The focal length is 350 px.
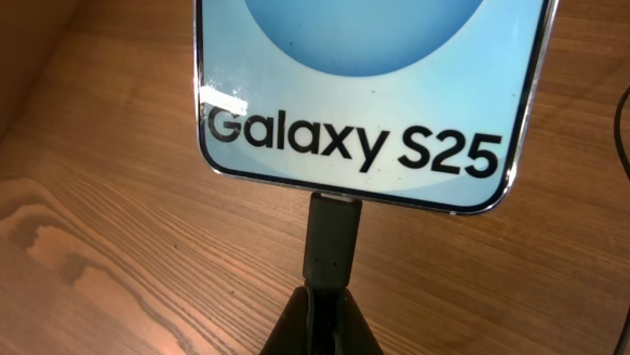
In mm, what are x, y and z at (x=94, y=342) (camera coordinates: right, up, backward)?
(-286, -214, -460)

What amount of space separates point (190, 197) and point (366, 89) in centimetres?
44.7

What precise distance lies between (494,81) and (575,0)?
44.4 cm

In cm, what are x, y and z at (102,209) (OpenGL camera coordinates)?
(-31.6, -4.7, -52.5)

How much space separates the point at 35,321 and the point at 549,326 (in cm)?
64.0

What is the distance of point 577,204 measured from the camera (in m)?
0.32

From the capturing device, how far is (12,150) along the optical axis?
64.2cm

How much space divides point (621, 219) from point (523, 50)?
1.142 ft

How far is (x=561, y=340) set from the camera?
295 mm

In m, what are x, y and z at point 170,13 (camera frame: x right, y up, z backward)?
(-0.252, 0.286, -0.611)

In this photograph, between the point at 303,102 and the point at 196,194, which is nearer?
the point at 303,102

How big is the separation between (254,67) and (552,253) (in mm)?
349

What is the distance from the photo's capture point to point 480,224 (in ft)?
1.12

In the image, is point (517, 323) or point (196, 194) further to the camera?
point (196, 194)

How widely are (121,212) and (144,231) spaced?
5.6 cm

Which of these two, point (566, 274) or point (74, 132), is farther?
point (74, 132)

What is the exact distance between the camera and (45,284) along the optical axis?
0.52 metres

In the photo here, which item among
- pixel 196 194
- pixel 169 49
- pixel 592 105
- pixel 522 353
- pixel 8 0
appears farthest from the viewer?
pixel 8 0

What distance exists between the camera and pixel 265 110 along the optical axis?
2.84 inches

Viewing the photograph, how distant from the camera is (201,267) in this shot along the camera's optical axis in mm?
436

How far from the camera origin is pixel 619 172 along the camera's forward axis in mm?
316

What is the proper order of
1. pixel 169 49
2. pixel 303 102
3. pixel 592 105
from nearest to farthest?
pixel 303 102, pixel 592 105, pixel 169 49

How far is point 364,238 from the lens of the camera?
0.38 metres
